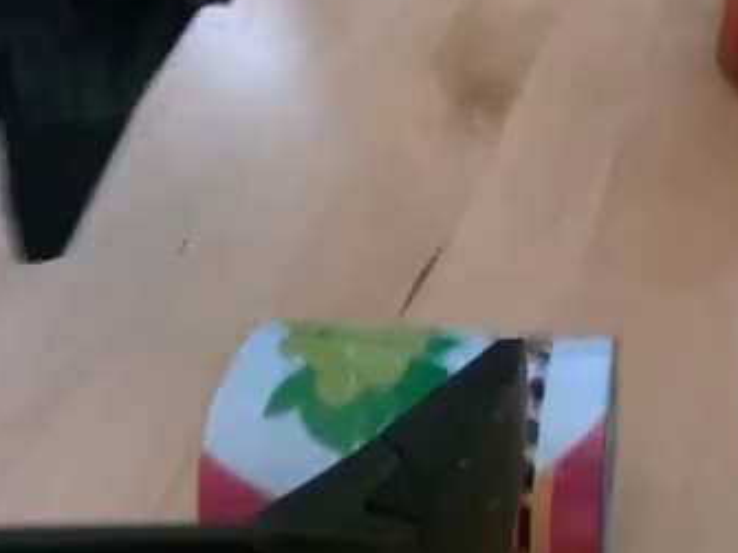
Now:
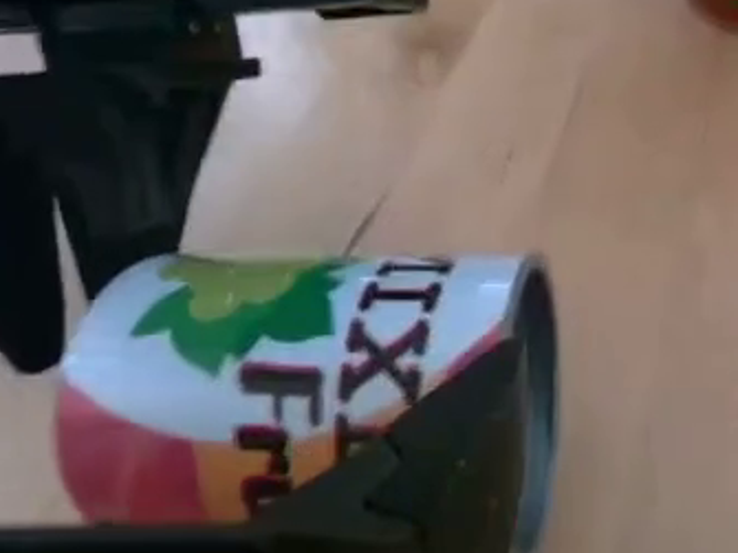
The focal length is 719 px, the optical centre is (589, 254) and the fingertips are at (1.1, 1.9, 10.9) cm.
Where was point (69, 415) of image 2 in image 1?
[210, 485]
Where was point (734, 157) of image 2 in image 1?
out of view
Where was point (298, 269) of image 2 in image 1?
[407, 353]
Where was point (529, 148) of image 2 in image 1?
[575, 212]
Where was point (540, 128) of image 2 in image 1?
[585, 193]
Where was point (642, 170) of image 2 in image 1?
[679, 239]
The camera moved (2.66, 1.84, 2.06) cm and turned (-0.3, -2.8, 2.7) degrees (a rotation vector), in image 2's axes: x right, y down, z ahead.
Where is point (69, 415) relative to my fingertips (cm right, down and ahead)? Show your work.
Match in image 1: (210, 485)
Lens distortion: small
With the camera's turn undone = (210, 485) rotated by (0.3, 2.8, -2.7) degrees = (265, 492)
Parallax in x = 265 - 69 = 196 px
Pixels from centre = 265 - 589 = -324 px
Depth = (focal length * move right - pixels from centre * move ahead) / parallax = (719 * 2.66 - (-324) * 2.06) / 196 = (1912.54 - (-667.44)) / 196 = 2579.98 / 196 = 13.2 cm
Right of the camera ~ -9.7 cm
Down from the camera ~ 3.0 cm
Offset = (right, down, depth) - fingertips = (-9.7, 3.0, 13.2) - (1.1, 1.9, 10.9) = (-10.8, 1.1, 2.3) cm
Between the fingers? no
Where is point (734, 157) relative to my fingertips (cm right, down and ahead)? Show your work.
Match in image 1: out of view, so can't triangulate
Estimated depth ~ 23.0 cm
Right of the camera = (x - centre x) * depth / focal length = (734 - 589) * 23.0 / 719 = 4.6 cm
Down from the camera = (y - centre y) * depth / focal length = (157 - 254) * 23.0 / 719 = -3.1 cm
Offset = (right, down, depth) - fingertips = (4.6, -3.1, 23.0) - (1.1, 1.9, 10.9) = (3.5, -5.0, 12.1) cm
Between the fingers? no
